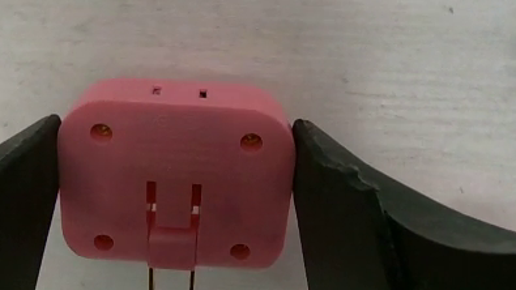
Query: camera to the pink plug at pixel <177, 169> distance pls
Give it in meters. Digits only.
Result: 0.139
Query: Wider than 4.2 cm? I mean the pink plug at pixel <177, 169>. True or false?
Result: True.
